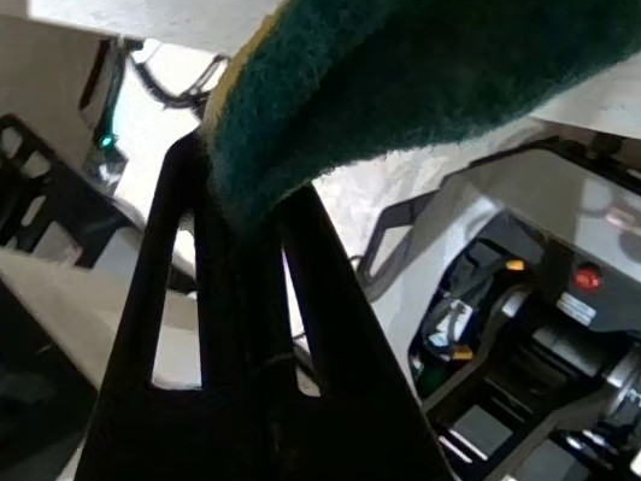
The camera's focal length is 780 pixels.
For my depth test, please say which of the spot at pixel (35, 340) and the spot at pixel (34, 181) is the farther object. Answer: The spot at pixel (34, 181) is further away.
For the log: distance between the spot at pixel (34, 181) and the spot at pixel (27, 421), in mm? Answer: Roughly 410 mm.
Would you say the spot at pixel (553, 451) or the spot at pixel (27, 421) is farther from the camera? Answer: My answer is the spot at pixel (553, 451).
